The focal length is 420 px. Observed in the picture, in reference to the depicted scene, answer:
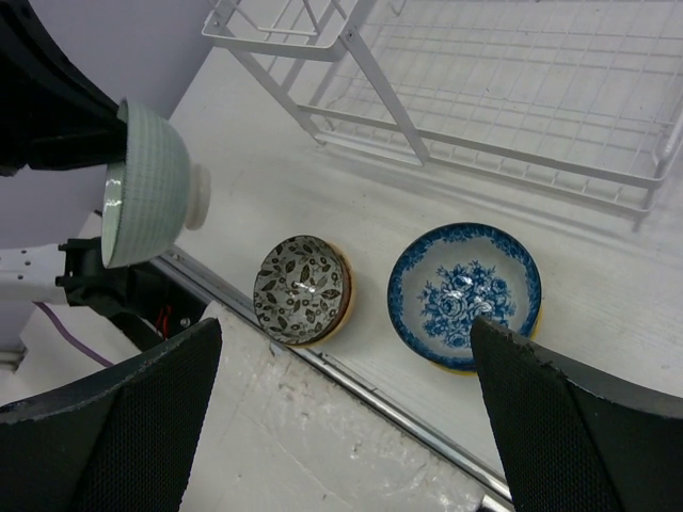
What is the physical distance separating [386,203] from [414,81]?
0.174 metres

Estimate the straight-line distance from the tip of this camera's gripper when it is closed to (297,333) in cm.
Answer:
31.6

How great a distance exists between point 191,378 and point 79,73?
0.882 feet

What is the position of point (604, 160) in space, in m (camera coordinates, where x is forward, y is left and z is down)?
(0.404, -0.247, -0.099)

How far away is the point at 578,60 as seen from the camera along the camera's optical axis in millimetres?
448

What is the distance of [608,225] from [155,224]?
1.247ft

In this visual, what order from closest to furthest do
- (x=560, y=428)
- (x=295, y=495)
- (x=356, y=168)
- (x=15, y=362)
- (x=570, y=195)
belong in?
(x=560, y=428)
(x=570, y=195)
(x=295, y=495)
(x=356, y=168)
(x=15, y=362)

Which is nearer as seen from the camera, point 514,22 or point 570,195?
point 570,195

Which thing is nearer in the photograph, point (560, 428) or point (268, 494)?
point (560, 428)

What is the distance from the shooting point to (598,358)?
356 millimetres

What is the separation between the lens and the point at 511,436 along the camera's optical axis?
11.2 centimetres

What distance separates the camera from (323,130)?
0.535 m

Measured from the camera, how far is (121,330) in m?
0.651

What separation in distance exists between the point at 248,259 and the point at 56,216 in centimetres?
43.2

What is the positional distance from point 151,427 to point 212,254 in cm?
54.4

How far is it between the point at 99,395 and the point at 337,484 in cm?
39.4

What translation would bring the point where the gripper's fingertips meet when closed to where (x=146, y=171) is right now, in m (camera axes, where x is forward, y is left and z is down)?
(0.094, 0.117, -0.071)

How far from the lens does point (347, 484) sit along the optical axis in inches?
16.28

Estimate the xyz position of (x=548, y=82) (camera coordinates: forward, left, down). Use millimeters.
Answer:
(456, -217, -198)

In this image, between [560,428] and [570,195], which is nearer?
[560,428]

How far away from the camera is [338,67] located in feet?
2.019

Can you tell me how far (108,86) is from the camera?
0.732 meters

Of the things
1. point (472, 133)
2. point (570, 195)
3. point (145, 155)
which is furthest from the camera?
point (472, 133)

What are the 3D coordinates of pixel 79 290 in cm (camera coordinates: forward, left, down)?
(48.5, 31.6, 3.3)

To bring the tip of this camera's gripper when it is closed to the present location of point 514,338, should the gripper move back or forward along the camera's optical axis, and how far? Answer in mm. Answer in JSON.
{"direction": "back", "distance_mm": 35}

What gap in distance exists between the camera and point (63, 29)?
65.5 cm

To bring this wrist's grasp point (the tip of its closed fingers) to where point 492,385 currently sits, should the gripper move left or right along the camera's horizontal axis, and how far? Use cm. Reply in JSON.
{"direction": "right", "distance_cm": 4.4}
